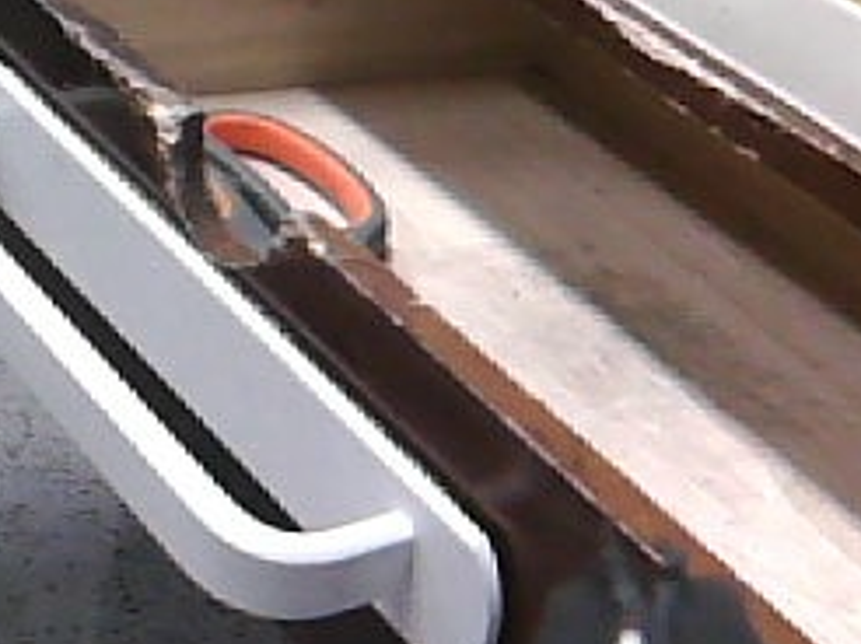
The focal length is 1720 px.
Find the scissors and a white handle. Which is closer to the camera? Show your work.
Scissors: at (327, 176), depth ≈ 46.3 cm
White handle: at (397, 551), depth ≈ 28.0 cm
Comparison: 28.0 < 46.3
Closer to the camera: white handle
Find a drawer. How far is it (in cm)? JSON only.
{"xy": [631, 334], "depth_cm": 44.6}
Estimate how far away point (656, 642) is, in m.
0.102
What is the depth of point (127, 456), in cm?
28.4
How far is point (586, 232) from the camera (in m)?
0.488
